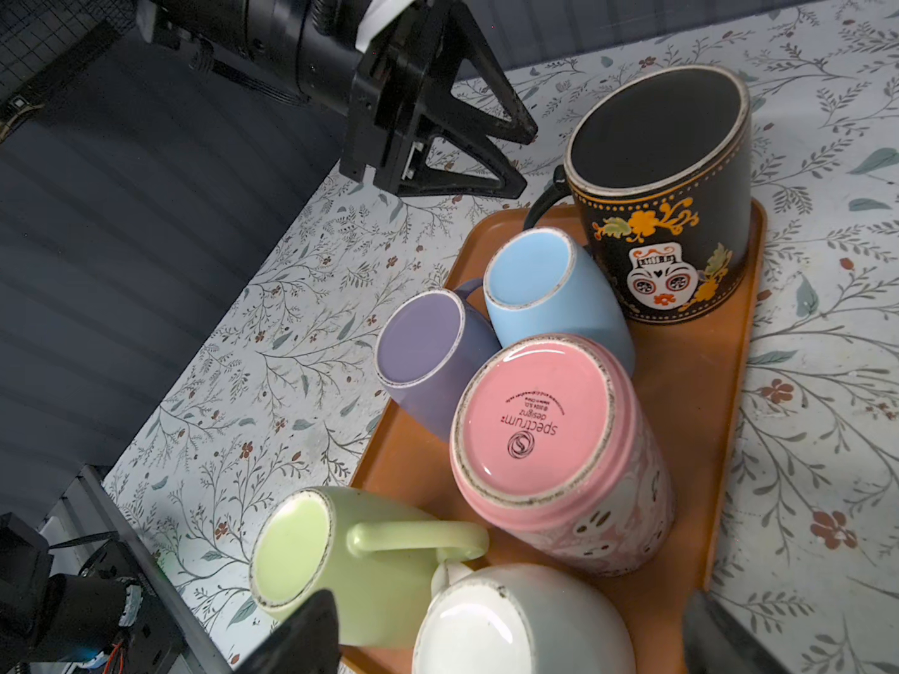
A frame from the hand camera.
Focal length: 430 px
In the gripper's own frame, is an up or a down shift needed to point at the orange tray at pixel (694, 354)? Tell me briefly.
Go down.
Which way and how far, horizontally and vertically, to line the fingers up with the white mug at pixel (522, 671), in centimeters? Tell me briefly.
0.5 cm right and 6.7 cm down, roughly.
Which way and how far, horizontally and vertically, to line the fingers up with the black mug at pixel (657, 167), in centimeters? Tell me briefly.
8.1 cm right and 7.6 cm up, roughly.
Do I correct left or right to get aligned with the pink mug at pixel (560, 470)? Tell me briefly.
Going by the photo, right.
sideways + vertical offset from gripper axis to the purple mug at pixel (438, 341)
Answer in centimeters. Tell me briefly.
It's 4.4 cm left and 2.1 cm down.
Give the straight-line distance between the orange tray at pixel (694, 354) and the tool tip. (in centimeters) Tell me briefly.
About 23.7 cm from the orange tray.
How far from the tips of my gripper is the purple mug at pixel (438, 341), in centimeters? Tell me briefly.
Something like 20.0 cm.
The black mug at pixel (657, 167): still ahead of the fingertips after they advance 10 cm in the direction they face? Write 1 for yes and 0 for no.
1
